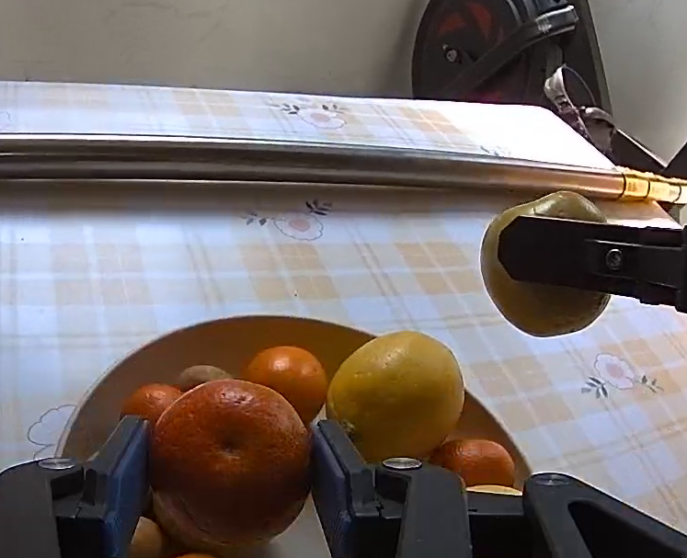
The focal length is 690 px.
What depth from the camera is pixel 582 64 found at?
3.879 ft

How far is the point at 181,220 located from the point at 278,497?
0.286 m

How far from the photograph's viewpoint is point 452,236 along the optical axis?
46.2cm

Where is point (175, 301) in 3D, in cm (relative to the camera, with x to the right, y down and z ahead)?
(-8.4, 1.1, 33.7)

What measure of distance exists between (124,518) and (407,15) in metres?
1.706

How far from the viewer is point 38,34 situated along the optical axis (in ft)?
4.321

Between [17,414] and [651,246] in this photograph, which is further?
[17,414]

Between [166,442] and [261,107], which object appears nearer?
[166,442]

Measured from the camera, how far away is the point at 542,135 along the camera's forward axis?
2.228 ft

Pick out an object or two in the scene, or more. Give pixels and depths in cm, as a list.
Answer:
- long steel rod (54, 159): 37.2 cm
- white bowl (137, 374): 26.2 cm
- lemon (394, 394): 26.1 cm
- exercise bike (543, 36): 120.3 cm
- green-yellow citrus fruit (543, 306): 20.4 cm
- orange mandarin (228, 462): 12.4 cm

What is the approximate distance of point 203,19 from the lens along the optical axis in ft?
4.812

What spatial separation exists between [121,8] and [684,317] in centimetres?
130.8

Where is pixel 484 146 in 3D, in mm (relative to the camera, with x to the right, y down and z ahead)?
(129, -118, 608)

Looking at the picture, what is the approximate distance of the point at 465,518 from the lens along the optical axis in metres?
0.088

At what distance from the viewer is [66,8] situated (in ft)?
4.297

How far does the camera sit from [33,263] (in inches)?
12.78

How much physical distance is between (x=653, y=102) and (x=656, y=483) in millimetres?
1208

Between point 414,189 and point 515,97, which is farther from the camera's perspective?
point 515,97
